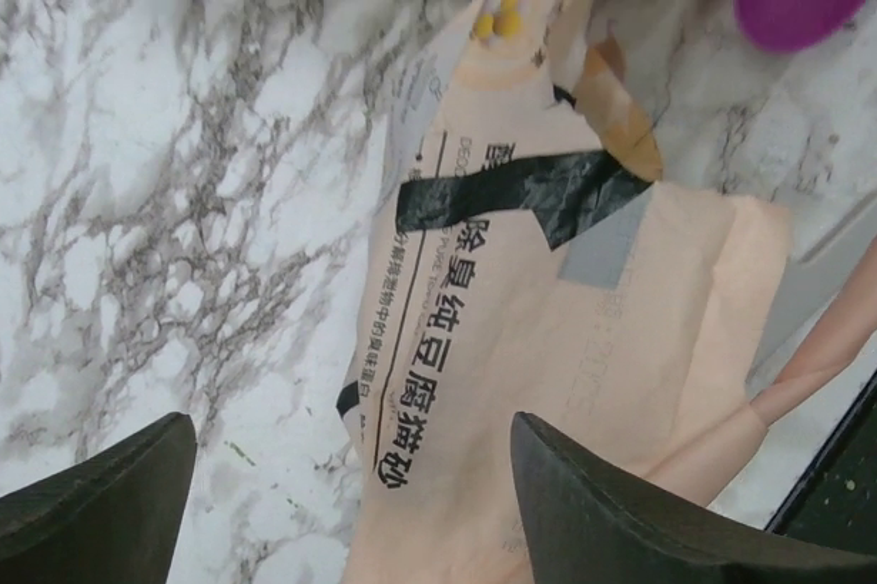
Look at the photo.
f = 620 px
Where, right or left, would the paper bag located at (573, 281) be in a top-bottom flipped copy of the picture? right
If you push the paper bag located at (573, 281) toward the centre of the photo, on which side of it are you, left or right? right
